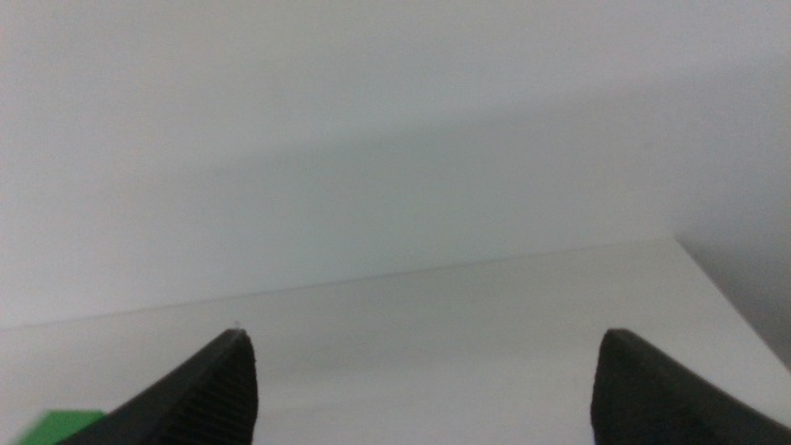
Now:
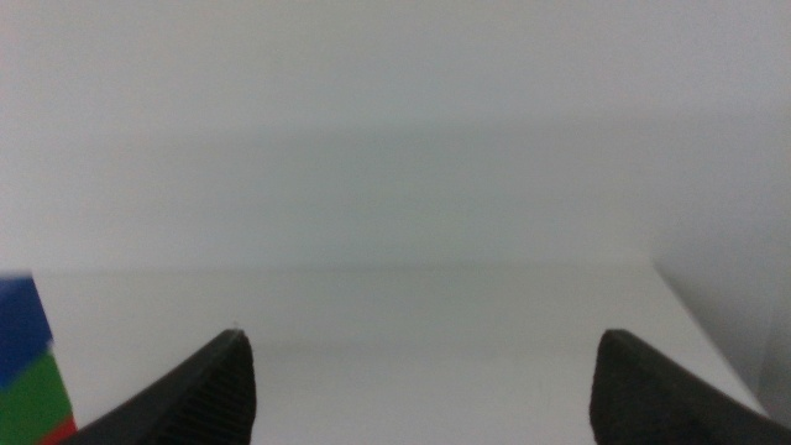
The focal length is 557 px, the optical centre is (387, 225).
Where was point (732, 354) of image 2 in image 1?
[767, 316]
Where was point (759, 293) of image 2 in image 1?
[788, 253]
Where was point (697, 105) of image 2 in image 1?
[701, 75]
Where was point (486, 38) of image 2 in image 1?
[479, 38]
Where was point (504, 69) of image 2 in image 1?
[501, 66]
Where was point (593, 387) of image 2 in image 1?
on the gripper
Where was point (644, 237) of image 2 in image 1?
[664, 213]
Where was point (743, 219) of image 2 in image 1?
[762, 182]
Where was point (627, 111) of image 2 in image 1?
[630, 90]
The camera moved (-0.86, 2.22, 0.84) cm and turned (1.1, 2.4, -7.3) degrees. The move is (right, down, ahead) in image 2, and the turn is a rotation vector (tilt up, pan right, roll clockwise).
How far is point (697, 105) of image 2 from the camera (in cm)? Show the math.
Match in image 1: (701, 75)
Lens distortion: small
Without the rotation = (701, 75) rotated by (-1.1, -2.4, 7.3) degrees = (685, 128)
Shift in y = 128 − 105 = 23 px
Pixels from centre = 128 − 225 = -97 px
Depth = (focal length × move down − pixels from centre × move ahead) / shift = (557 × 2.22 − (-97) × 0.84) / 23 = (1236.54 − (-81.48)) / 23 = 1318.02 / 23 = 57.3 cm
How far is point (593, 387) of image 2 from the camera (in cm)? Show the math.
Match in image 1: it moves with the camera, so can't triangulate
Estimated depth ≈ 11.8 cm
